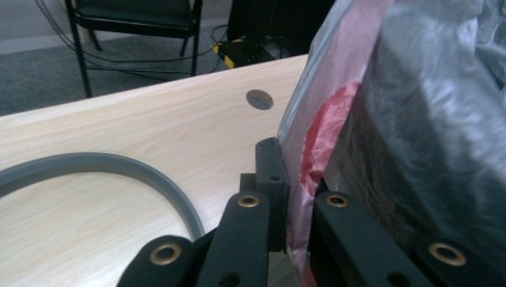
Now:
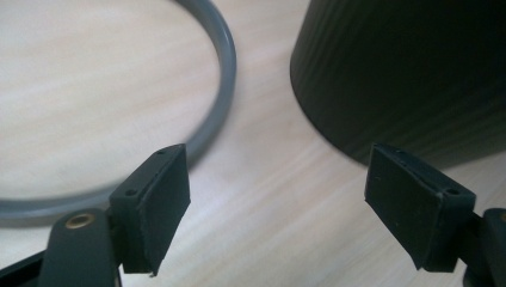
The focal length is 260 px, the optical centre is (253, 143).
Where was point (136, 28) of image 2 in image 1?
[122, 227]
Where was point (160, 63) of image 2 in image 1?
hidden
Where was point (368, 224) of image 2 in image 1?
out of view
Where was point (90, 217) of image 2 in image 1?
on the gripper
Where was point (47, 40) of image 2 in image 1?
[36, 254]
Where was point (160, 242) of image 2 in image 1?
on the gripper
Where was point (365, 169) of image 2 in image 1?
out of view
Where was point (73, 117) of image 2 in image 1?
out of view
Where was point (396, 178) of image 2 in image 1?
on the gripper
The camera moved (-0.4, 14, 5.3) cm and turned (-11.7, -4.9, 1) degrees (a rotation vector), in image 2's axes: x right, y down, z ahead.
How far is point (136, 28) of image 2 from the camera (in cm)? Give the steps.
In image 1: (122, 227)
Lens distortion: small
With the camera's turn undone = (122, 227) rotated by (11.7, 4.9, -1) degrees = (155, 171)
Shift in y = 171 - 28 = 143 px
Pixels from centre = 171 - 143 = 28 px
Depth = (focal length · move down - pixels from centre · move ahead) / shift = (260 · 14 - 28 · 5.3) / 143 = (3640 - 148.4) / 143 = 3491.6 / 143 = 24.4 cm
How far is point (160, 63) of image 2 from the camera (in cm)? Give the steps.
In image 1: hidden, so can't triangulate
Estimated depth ≈ 22.7 cm
